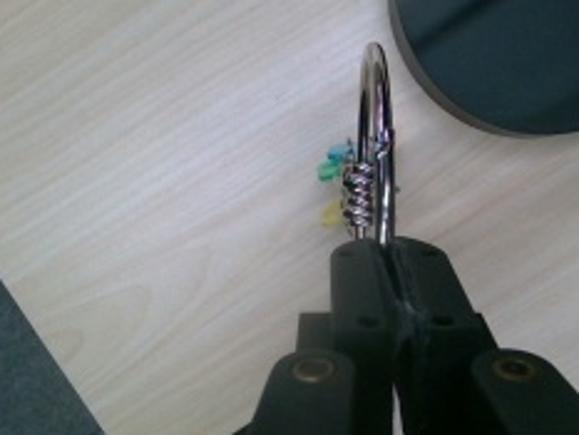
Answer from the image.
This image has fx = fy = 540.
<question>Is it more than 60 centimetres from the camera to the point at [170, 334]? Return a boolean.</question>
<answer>False</answer>
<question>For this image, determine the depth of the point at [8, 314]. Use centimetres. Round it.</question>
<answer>It's roughly 110 centimetres from the lens.</answer>
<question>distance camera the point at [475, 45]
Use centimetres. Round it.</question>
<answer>That's 28 centimetres.</answer>
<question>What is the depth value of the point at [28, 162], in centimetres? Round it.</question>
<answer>I'd estimate 31 centimetres.</answer>
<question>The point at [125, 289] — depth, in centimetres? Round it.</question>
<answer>The point at [125, 289] sits about 31 centimetres away.</answer>
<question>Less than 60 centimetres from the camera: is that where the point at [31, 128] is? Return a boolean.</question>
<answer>True</answer>
